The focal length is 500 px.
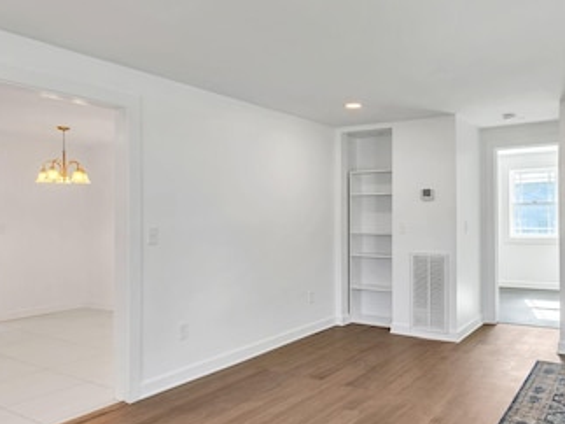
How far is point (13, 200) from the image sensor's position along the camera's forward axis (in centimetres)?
691

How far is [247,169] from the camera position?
188 inches

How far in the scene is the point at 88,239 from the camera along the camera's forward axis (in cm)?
775

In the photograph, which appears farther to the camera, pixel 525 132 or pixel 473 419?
pixel 525 132

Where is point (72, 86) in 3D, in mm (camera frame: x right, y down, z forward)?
(-1333, -801, 3312)

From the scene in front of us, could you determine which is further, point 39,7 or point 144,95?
point 144,95

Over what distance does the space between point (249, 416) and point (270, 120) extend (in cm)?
286

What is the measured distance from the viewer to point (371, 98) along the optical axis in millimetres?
4484

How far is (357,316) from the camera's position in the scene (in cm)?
607

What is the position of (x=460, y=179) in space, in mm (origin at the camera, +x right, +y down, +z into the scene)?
(1889, -339, 5149)

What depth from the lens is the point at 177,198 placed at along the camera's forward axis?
4.02m

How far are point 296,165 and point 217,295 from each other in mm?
1749

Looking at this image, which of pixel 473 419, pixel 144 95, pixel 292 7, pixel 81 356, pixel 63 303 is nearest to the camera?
pixel 292 7

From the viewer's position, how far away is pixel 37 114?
545 centimetres

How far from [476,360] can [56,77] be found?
13.1 ft

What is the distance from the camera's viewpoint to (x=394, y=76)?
3.76 meters

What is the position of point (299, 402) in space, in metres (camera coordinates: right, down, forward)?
(0.14, 1.36, 3.56)

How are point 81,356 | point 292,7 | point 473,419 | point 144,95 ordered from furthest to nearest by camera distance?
1. point 81,356
2. point 144,95
3. point 473,419
4. point 292,7

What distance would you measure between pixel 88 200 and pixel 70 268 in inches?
41.1

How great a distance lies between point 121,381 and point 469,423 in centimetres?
241

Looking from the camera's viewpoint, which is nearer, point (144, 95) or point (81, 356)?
point (144, 95)

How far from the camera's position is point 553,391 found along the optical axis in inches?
139

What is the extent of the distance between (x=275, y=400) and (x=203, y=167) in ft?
6.41
